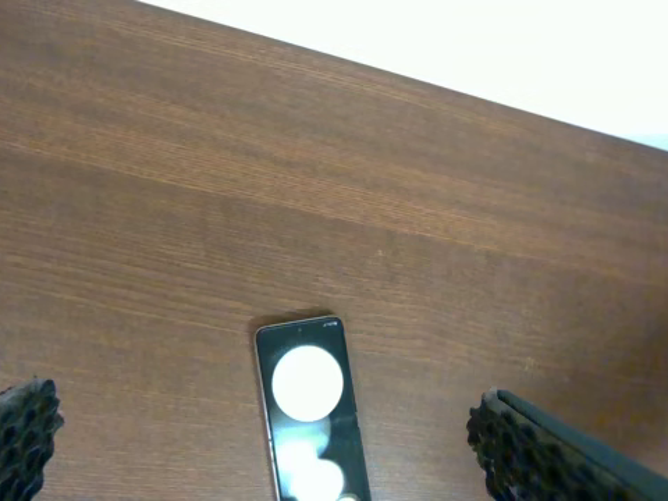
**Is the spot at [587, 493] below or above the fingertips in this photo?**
Below.

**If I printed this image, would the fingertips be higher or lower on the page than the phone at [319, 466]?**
Higher.

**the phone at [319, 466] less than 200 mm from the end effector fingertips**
Nope.

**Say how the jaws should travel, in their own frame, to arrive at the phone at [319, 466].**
Right by 34 mm, down by 225 mm, forward by 164 mm.

